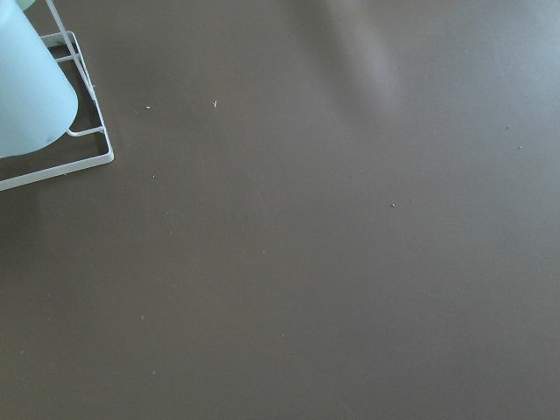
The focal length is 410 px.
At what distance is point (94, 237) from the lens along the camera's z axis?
0.338 m

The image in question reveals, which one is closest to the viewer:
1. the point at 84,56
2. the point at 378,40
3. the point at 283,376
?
the point at 283,376

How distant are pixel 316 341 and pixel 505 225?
231mm

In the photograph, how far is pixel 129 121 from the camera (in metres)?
0.373

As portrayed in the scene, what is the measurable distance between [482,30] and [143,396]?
0.531 meters

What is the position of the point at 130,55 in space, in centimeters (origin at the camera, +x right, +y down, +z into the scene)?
(-14.4, -15.1, 39.2)

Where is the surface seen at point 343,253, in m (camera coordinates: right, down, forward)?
(0.058, 0.038, 0.374)

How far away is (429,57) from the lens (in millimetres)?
460

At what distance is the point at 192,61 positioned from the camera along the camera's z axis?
40.3cm

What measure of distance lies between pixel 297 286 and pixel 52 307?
0.645ft

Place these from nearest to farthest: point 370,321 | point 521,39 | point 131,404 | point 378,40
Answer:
point 131,404
point 370,321
point 378,40
point 521,39

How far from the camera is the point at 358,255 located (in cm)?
37.6

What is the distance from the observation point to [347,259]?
0.373 m

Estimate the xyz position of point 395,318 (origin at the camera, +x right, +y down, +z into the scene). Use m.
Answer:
(0.103, 0.095, 0.365)

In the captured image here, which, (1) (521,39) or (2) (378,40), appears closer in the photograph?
(2) (378,40)

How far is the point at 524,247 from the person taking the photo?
1.347 ft

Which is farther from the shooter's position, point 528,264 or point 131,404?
point 528,264

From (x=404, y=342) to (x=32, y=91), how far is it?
0.339 metres

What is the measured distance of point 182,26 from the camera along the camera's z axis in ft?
1.353

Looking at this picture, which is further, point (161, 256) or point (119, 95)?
point (119, 95)

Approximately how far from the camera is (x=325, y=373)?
340 mm

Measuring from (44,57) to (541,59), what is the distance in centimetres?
53.0

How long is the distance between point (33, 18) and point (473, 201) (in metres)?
0.466
